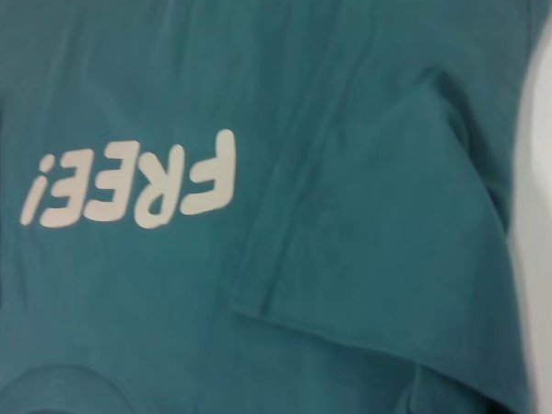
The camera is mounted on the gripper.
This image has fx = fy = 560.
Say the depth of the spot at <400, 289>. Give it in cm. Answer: ~23 cm
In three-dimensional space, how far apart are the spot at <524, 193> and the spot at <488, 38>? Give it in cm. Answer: ~7 cm
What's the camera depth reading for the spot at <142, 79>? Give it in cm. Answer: ~37 cm
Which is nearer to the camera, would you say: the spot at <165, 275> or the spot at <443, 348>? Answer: the spot at <443, 348>
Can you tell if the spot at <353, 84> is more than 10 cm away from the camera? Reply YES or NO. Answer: YES
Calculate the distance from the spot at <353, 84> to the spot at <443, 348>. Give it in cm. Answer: ~14 cm
